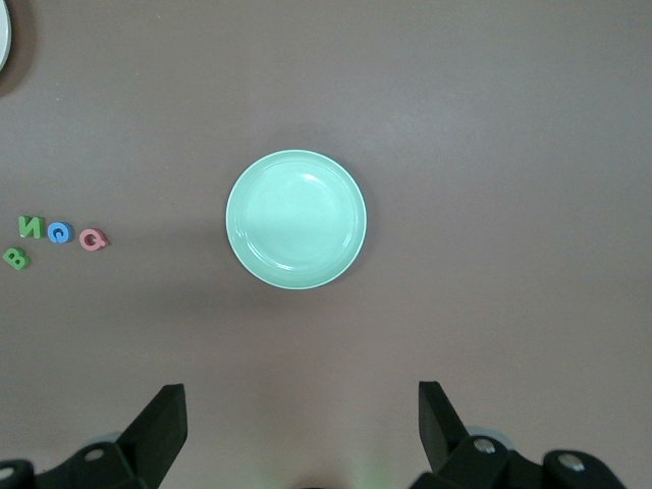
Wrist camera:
Q: In this picture, how far from the camera is the surface at (338, 49)?
A) 21.1 inches
B) 48.3 inches
C) 13.9 inches
D) 31.9 inches
A: A) 21.1 inches
Q: Is the surface at (108, 346) further back in the scene than the surface at (483, 19)?
A) Yes
B) No
A: A) Yes
Q: How far does the camera sit from the surface at (402, 105)?
A) 66.3 inches
B) 21.6 inches
C) 37.8 inches
D) 116.0 inches
A: B) 21.6 inches
Q: Find the distance between the surface at (95, 138) and the camera.
A) 22.0 inches
B) 32.9 inches
A: A) 22.0 inches
Q: what depth is the surface at (96, 363) at
A) 46.0 inches
B) 86.0 inches
C) 13.1 inches
D) 24.6 inches
A: D) 24.6 inches
